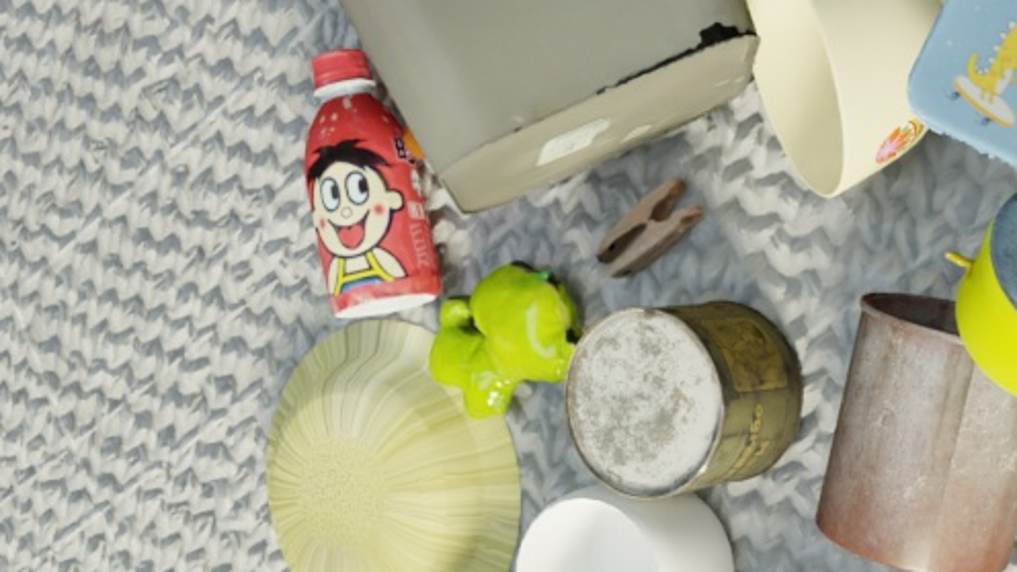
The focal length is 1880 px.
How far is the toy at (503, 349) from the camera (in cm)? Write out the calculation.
Opposite edges: (437, 382), (572, 294)
Physical span ≈ 8.3 cm
Apparent span = √((572 − 437)² + (382 − 294)²) = 161 px
Depth = focal length × physical span / apparent span = 1880 × 8.3 / 161 = 96.9 cm
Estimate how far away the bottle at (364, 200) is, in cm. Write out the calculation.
Opposite edges: (334, 50), (393, 313)
Physical span ≈ 14.3 cm
Apparent span = √((393 − 334)² + (313 − 50)²) = 270 px
Depth = focal length × physical span / apparent span = 1880 × 14.3 / 270 = 99.6 cm
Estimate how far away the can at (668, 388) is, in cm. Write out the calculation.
Opposite edges: (564, 400), (802, 400)
Physical span ≈ 11.3 cm
Apparent span = 802 − 564 = 238 px
Depth = focal length × physical span / apparent span = 1880 × 11.3 / 238 = 89.3 cm
